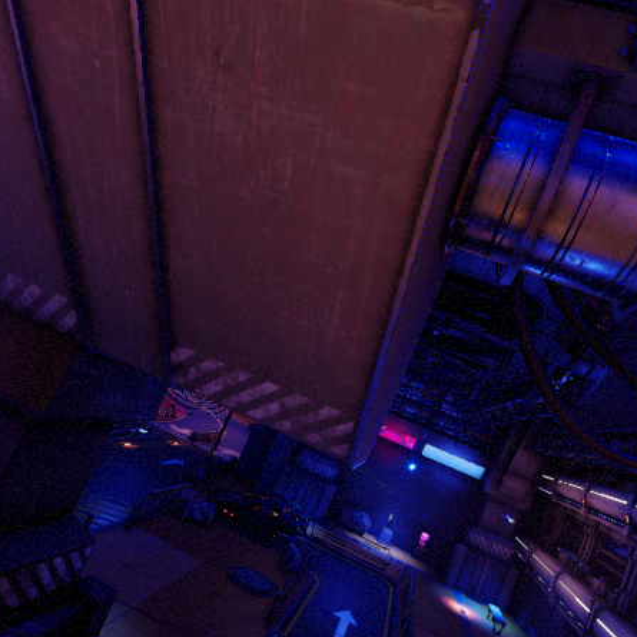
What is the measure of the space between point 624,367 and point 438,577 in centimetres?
2873

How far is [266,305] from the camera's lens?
5.23 meters

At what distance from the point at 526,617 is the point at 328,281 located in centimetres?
2976

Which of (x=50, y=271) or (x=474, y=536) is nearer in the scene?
(x=50, y=271)

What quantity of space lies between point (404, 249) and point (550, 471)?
31475mm

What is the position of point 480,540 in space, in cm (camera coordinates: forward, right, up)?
(2837, 1069, -1464)

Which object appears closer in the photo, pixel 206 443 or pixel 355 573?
pixel 355 573

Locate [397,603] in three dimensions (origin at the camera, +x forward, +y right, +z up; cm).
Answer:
(2172, 398, -1434)

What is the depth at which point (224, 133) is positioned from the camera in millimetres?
4455

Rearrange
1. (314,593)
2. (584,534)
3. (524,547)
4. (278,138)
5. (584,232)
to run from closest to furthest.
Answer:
(278,138), (584,232), (314,593), (584,534), (524,547)

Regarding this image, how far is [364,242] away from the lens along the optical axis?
14.2ft

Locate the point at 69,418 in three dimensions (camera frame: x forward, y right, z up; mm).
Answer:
(7827, -4091, -1690)

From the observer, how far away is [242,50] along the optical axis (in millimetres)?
4022

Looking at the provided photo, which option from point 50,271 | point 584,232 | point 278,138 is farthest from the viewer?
point 50,271

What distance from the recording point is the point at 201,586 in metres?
16.4

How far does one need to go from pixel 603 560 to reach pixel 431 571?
12382 millimetres

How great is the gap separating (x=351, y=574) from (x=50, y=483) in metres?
20.0

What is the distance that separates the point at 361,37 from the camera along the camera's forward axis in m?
3.57

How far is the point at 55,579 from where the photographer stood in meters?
8.53

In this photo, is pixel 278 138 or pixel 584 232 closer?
pixel 278 138

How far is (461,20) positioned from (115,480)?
2633 centimetres

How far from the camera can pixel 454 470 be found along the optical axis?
107ft

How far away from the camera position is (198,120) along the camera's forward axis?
451cm
